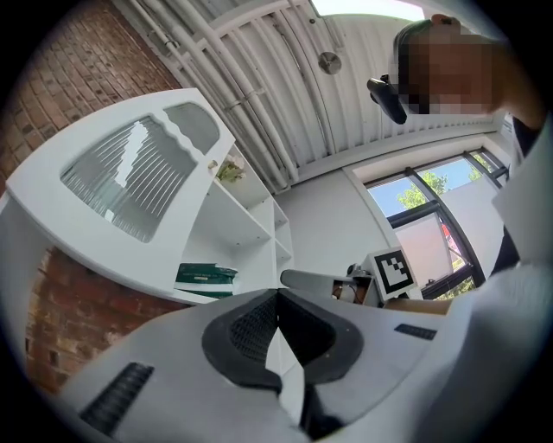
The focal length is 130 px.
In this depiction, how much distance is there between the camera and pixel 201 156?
0.33 metres

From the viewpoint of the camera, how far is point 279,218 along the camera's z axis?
3.384 ft

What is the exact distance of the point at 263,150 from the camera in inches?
47.48

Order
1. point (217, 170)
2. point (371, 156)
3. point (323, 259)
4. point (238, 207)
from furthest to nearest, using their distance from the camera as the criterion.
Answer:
point (371, 156) → point (323, 259) → point (238, 207) → point (217, 170)

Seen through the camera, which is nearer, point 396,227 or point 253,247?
point 253,247

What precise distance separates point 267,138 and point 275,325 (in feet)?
5.19

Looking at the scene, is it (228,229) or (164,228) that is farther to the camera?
(228,229)

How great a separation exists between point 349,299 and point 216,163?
1.418 ft

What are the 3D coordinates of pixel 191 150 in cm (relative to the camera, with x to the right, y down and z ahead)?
(-23.5, -19.4, 29.2)

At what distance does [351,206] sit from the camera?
4.155 ft

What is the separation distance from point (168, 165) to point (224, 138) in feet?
1.09

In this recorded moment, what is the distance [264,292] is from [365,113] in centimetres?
217.2

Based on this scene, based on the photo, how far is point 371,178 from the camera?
162.5 cm

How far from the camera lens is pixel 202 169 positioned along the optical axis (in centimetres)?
31.9

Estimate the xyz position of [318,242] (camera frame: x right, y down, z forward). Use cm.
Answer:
(38.8, 20.5, 120.6)

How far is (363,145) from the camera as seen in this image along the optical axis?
1530mm

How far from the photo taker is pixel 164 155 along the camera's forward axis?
0.22 metres

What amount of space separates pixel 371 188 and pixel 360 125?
34.54 inches

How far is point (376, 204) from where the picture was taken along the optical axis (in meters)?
1.14

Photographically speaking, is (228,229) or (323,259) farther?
(323,259)

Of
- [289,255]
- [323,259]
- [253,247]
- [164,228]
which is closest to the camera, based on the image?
[164,228]

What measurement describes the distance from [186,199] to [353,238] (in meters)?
1.23

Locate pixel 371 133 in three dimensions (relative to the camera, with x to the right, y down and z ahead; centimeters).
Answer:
(133.4, -125.4, 142.0)
